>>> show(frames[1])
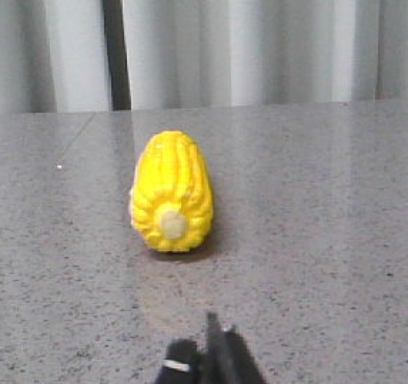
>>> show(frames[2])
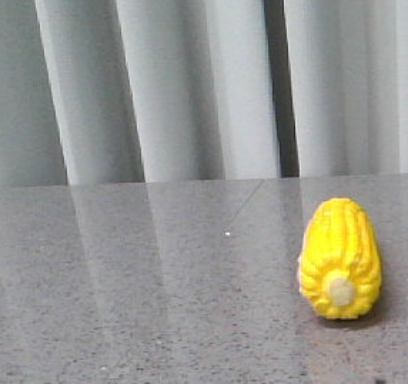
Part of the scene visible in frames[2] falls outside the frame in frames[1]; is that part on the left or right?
left

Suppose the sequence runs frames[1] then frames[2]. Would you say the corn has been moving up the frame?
no

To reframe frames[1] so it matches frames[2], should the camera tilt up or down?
up

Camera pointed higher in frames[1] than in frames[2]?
no

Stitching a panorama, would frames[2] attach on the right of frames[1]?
no

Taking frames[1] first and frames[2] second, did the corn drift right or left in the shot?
right

